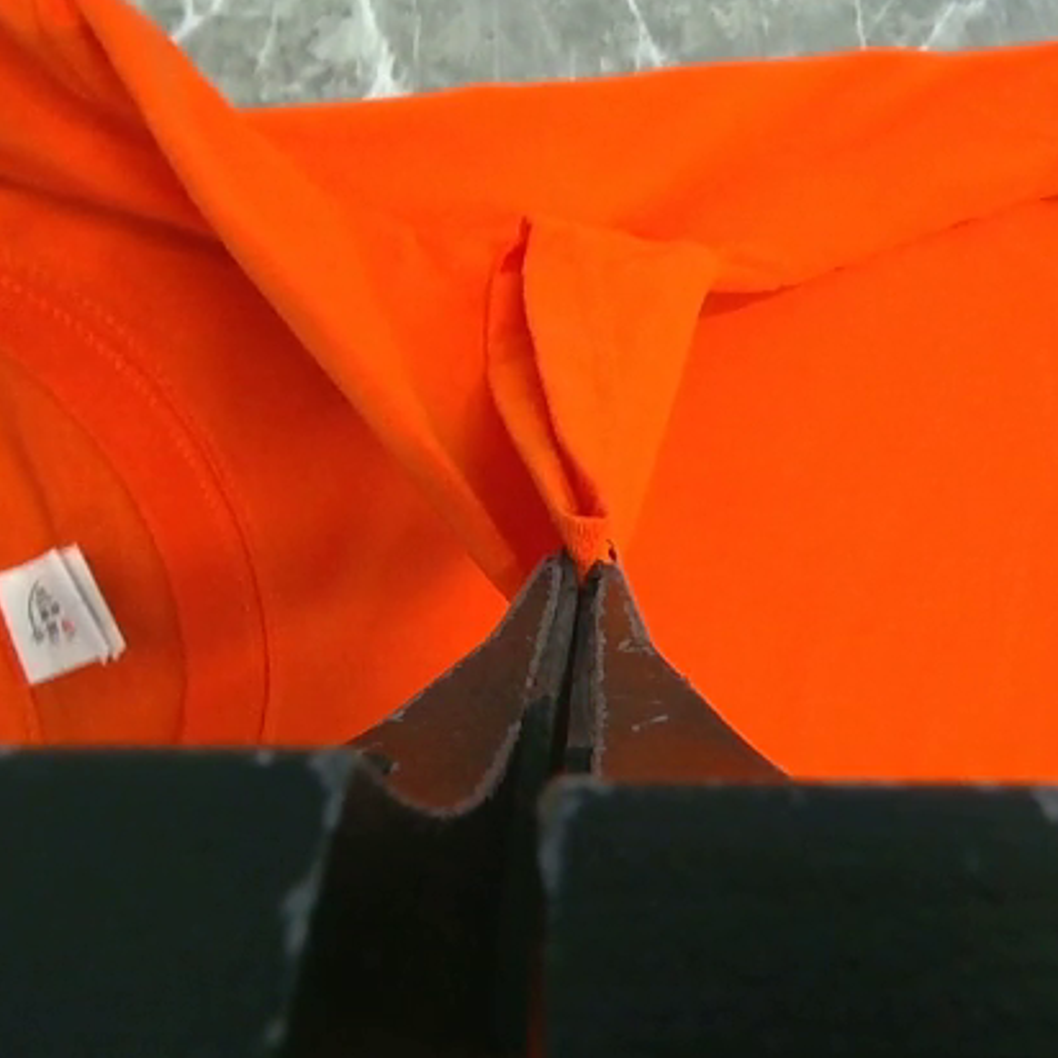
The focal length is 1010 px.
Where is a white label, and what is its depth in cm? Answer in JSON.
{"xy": [60, 625], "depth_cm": 22.2}
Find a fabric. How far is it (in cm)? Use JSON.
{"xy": [787, 335], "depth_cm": 39.3}
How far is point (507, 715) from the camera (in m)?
0.088
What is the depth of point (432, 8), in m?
0.319
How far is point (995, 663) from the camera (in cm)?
45.3
